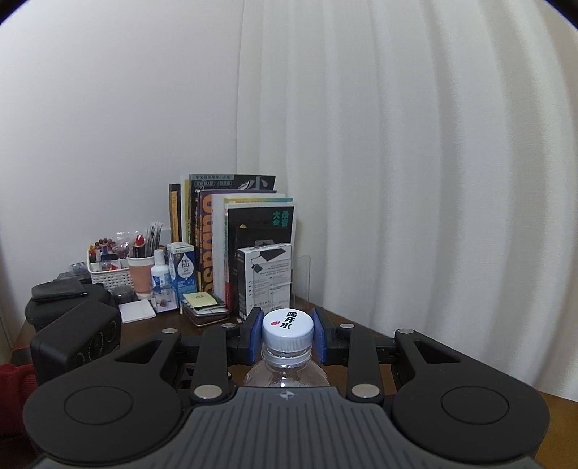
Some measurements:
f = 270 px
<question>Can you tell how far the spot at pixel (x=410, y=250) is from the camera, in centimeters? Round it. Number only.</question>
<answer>46</answer>
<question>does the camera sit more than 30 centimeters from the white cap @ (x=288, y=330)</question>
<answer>No</answer>
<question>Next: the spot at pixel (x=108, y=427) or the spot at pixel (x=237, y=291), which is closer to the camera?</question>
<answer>spot at pixel (x=108, y=427)</answer>
